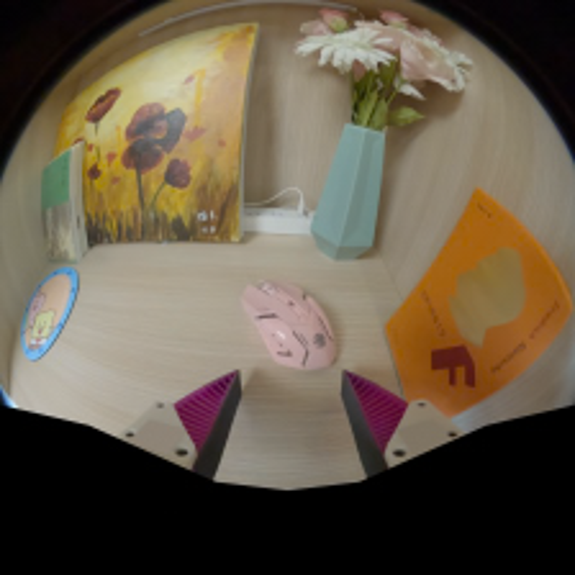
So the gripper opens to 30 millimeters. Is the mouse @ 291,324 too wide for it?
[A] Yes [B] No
A
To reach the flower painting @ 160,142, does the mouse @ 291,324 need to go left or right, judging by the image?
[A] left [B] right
A
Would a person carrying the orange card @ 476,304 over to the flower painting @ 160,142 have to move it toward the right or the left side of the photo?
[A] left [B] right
A
